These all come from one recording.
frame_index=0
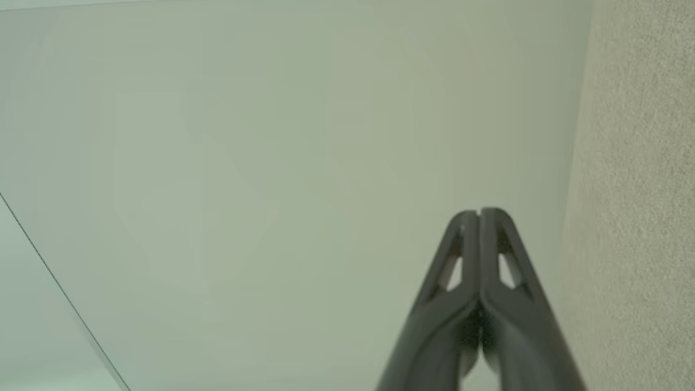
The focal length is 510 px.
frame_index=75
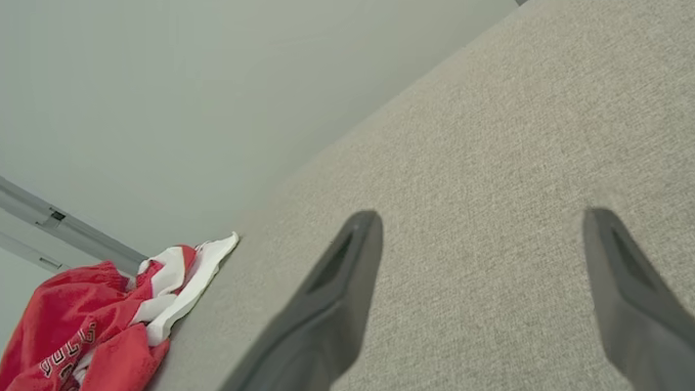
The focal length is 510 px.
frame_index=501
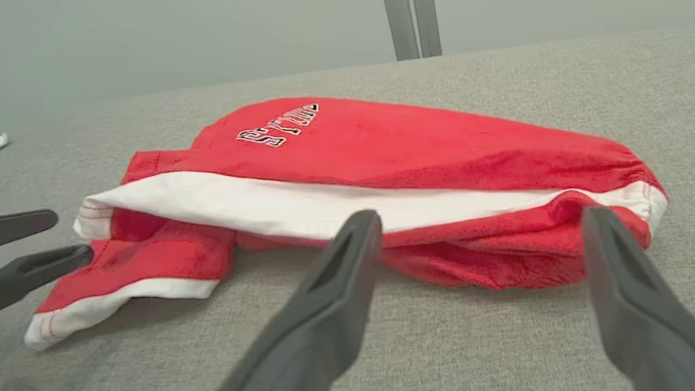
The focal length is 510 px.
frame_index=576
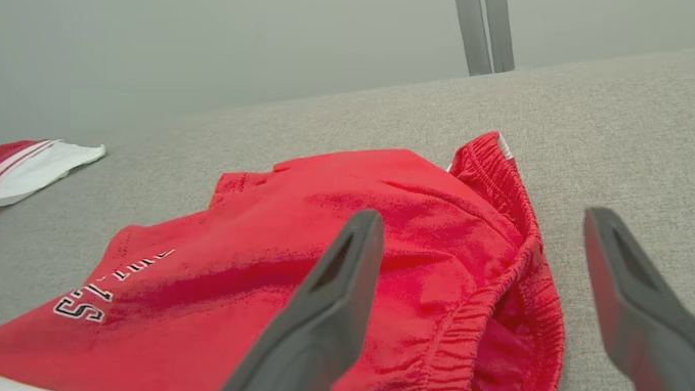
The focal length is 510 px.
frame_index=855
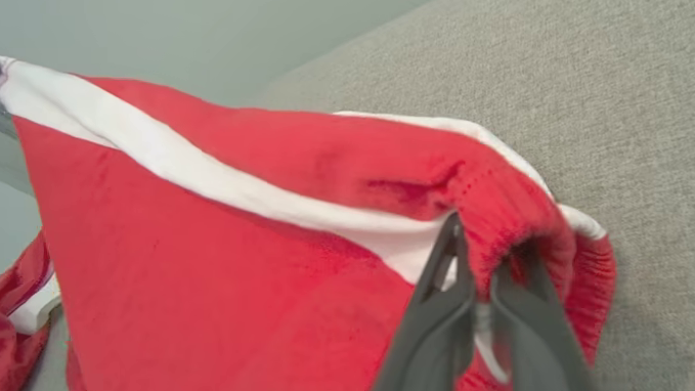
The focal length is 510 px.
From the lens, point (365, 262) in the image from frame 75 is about 9.8 centimetres away.
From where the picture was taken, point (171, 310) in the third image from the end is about 28.7 centimetres away.
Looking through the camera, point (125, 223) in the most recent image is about 22.9 centimetres away.
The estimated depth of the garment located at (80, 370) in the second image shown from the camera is 53.0 centimetres.
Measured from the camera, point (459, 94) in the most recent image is 25.2 centimetres away.
